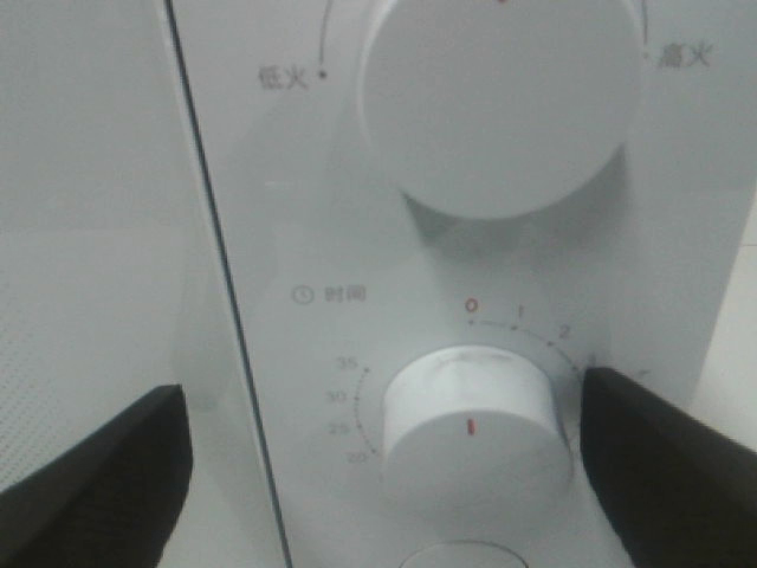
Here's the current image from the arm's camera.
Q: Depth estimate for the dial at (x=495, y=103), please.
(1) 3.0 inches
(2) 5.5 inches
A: (1) 3.0 inches
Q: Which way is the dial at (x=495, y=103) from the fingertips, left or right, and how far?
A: right by 0.6 inches
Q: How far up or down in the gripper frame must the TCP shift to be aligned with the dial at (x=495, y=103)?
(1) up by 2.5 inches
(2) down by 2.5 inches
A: (1) up by 2.5 inches
